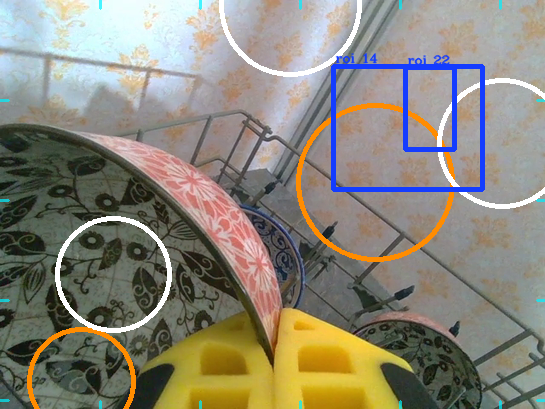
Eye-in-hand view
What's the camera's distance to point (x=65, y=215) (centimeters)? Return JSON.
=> {"result_cm": 12.0}
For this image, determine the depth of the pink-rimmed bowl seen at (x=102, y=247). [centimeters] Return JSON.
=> {"result_cm": 12.9}
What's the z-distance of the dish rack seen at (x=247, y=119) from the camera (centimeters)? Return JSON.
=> {"result_cm": 48.9}
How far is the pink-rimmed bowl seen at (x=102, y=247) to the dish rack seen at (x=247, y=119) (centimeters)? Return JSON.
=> {"result_cm": 38.7}
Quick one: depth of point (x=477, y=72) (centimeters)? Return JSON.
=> {"result_cm": 46.4}
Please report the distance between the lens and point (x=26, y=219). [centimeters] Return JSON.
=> {"result_cm": 11.6}
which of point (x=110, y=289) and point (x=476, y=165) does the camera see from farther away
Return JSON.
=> {"result": "point (x=476, y=165)"}
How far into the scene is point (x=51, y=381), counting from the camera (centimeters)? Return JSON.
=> {"result_cm": 12.4}
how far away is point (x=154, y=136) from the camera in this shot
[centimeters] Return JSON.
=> {"result_cm": 42.2}
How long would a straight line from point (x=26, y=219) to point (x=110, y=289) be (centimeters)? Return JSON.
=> {"result_cm": 3.9}
